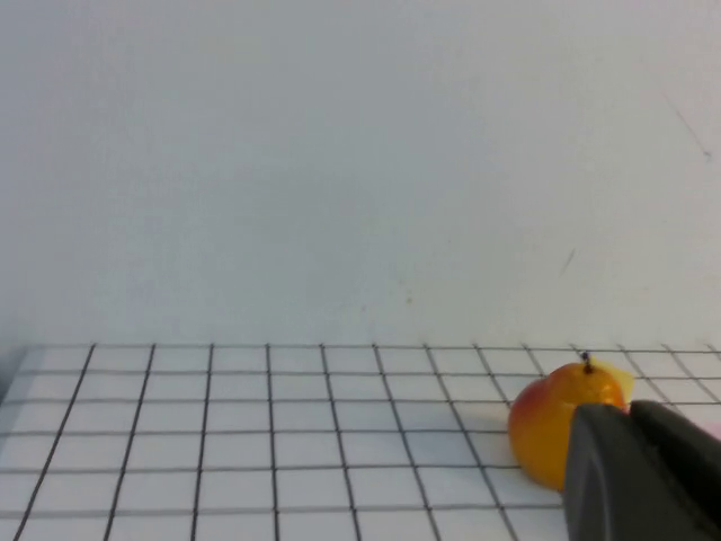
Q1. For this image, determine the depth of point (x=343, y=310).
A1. Point (x=343, y=310) sits about 60 centimetres away.

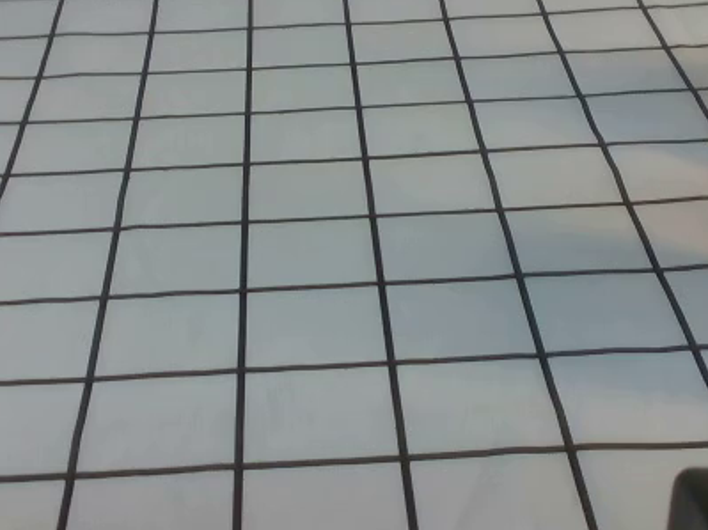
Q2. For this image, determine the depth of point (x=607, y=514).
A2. Point (x=607, y=514) sits about 30 centimetres away.

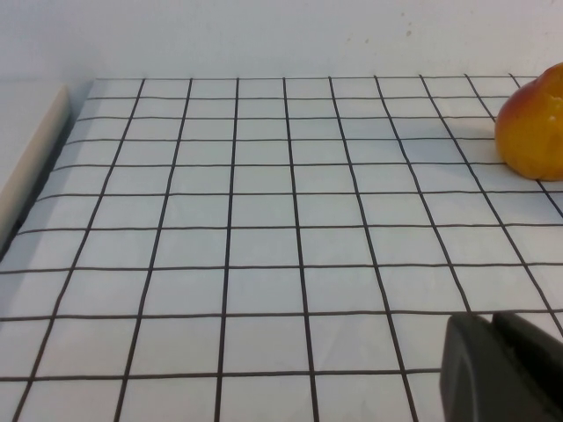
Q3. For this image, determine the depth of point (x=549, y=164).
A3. Point (x=549, y=164) sits about 40 centimetres away.

